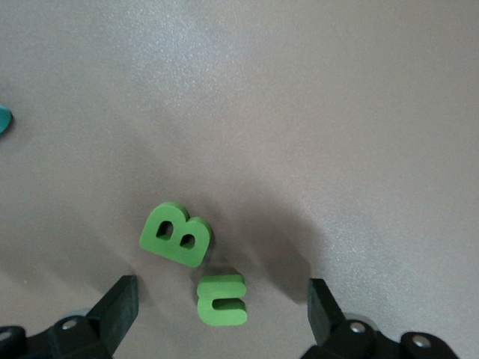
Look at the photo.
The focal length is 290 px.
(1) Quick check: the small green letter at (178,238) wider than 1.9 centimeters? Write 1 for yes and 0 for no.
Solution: 1
